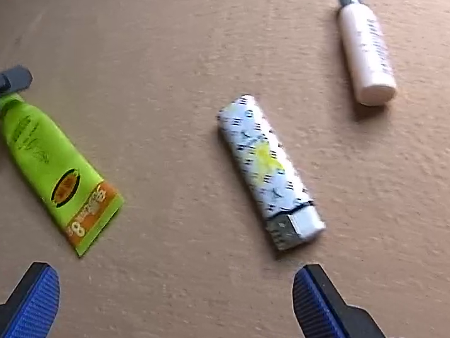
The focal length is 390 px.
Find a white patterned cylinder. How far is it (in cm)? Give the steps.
Pixel: (270, 173)
Edges: (244, 184), (291, 161)
Size in pixels = sqrt((291 - 244)^2 + (184 - 161)^2) = 52 px
True size: about 2.6 cm
Depth = focal length * true size / size in pixels = 390 * 2.6 / 52 = 19.5 cm
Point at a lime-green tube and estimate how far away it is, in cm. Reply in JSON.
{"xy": [53, 164], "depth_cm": 25.7}
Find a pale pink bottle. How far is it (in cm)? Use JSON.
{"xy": [364, 48], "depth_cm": 16.9}
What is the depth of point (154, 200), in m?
0.224
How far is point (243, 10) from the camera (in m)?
0.237
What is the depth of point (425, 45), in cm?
17.0
